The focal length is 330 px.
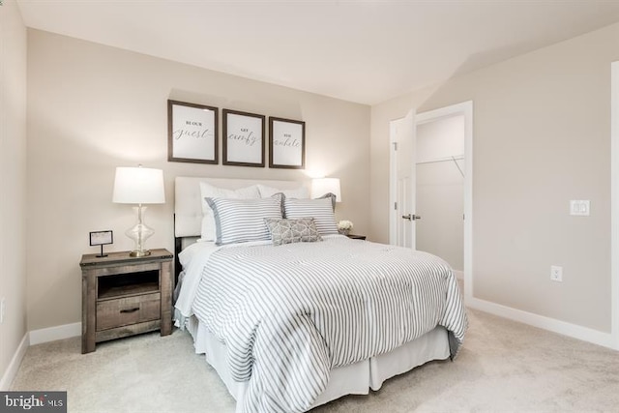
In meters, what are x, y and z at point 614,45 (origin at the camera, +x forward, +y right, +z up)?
(2.54, 2.37, 1.25)

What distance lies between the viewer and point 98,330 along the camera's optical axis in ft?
8.05

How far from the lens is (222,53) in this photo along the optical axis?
304 centimetres

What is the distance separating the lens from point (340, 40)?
2.79m

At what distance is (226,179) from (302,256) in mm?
1614

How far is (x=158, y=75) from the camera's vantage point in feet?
10.2

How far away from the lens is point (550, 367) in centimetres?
222

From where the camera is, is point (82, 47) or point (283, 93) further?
point (283, 93)

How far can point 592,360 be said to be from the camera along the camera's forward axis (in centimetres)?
233

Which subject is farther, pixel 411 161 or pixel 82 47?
pixel 411 161

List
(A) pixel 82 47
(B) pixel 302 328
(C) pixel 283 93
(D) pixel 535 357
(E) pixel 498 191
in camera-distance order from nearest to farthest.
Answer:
1. (B) pixel 302 328
2. (D) pixel 535 357
3. (A) pixel 82 47
4. (E) pixel 498 191
5. (C) pixel 283 93

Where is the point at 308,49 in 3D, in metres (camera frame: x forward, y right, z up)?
(2.97, -0.01, 1.43)

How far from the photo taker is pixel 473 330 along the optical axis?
286 cm

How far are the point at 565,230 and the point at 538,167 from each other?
60cm

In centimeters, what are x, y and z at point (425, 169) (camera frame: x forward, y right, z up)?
(510, 181, 57)

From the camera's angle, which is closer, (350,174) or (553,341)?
(553,341)

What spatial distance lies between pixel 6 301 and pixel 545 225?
13.5 ft

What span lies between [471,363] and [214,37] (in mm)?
3182

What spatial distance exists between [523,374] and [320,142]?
311 cm

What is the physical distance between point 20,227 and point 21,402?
1334 mm

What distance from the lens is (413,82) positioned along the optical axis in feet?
12.5

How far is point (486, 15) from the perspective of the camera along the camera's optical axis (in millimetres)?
2420

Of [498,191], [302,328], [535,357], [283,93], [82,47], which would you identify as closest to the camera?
[302,328]
